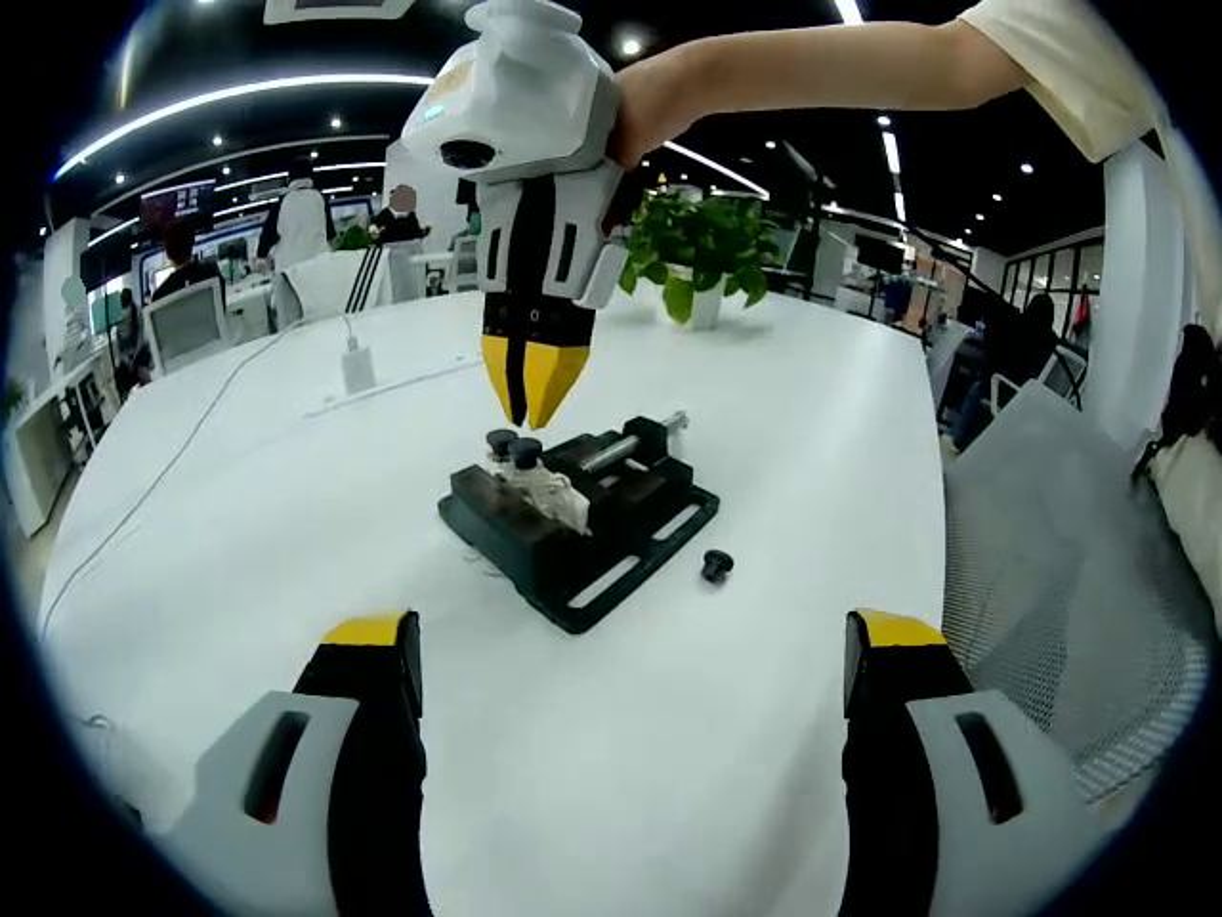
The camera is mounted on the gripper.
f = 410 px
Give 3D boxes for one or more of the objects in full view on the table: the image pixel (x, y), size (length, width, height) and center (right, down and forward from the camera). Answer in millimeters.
1. black bench vise: [646, 503]; [157, 110, 44]; [-10, 24, 253] mm

